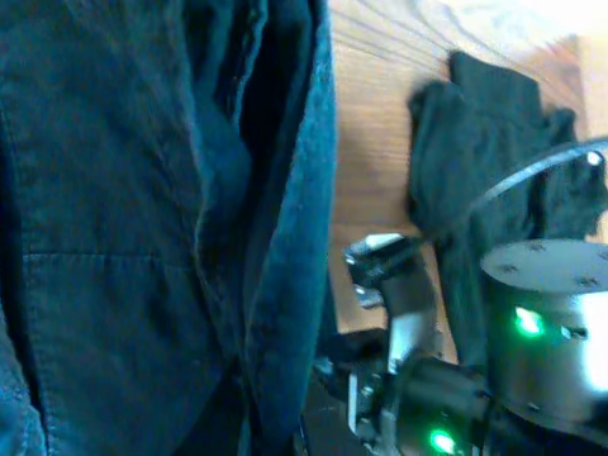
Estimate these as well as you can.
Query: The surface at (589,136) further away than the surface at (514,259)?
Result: Yes
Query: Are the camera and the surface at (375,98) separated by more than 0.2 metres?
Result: Yes
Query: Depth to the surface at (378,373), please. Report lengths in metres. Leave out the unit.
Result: 0.231
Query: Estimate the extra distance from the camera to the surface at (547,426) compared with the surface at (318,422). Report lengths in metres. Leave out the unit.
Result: 0.101
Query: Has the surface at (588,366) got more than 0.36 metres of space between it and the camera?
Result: No
